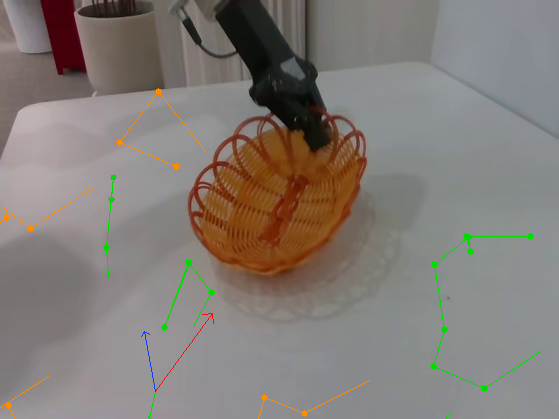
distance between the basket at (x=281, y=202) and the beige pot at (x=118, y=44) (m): 1.83
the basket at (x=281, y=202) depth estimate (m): 0.44
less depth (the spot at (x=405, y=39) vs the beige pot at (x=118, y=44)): spot at (x=405, y=39)
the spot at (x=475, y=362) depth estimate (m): 0.32
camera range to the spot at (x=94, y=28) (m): 2.01
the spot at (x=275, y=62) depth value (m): 0.42
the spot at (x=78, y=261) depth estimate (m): 0.42
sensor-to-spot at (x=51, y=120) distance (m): 0.67
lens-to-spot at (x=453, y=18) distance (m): 0.75
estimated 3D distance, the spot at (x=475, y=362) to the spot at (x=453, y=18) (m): 0.57
